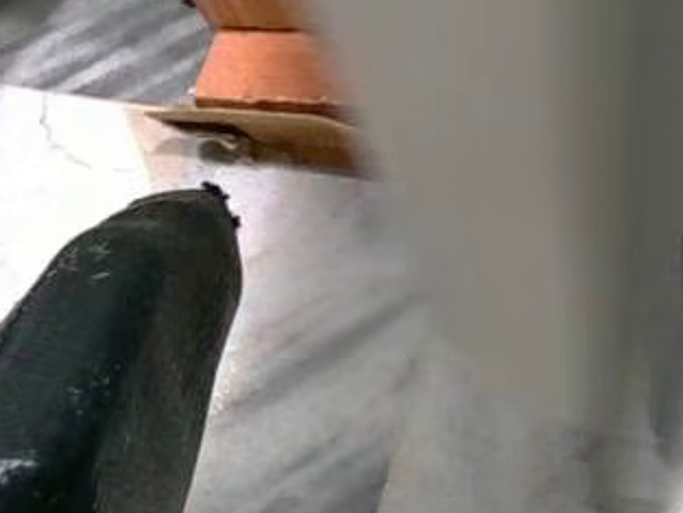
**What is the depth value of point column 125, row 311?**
The distance between the lens and point column 125, row 311 is 0.072 m.

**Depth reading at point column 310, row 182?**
Seen from the camera, point column 310, row 182 lies at a depth of 0.906 m.

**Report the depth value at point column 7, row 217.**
Looking through the camera, point column 7, row 217 is about 0.987 m away.

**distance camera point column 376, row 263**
The distance from the camera to point column 376, row 263 is 0.851 m.

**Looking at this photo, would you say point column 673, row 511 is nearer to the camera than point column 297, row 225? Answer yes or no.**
yes

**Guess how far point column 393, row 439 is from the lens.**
The picture puts point column 393, row 439 at a depth of 0.772 m.

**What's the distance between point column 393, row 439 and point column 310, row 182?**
The estimated distance from point column 310, row 182 to point column 393, row 439 is 0.277 m.

